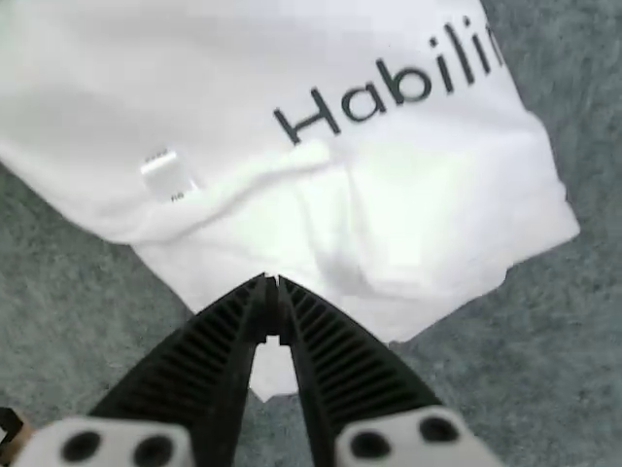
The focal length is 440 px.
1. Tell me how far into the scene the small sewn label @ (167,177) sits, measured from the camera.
Looks like 17.7 cm.
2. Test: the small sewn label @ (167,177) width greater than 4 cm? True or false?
False.
